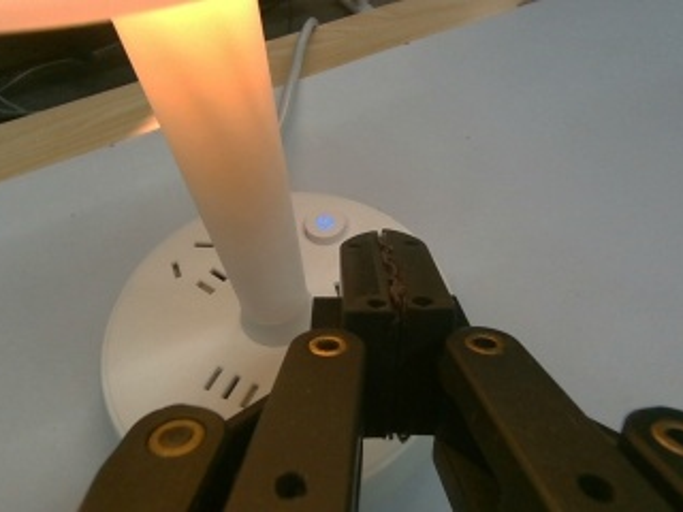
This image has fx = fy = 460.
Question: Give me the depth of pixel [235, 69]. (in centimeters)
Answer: 7.7

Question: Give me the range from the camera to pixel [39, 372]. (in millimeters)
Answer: 172

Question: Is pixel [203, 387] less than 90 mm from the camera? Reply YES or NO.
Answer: NO.

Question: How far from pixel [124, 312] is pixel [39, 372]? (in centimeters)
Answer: 5.2

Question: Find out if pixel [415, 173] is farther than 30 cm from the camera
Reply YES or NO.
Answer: NO.

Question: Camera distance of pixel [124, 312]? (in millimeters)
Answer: 153

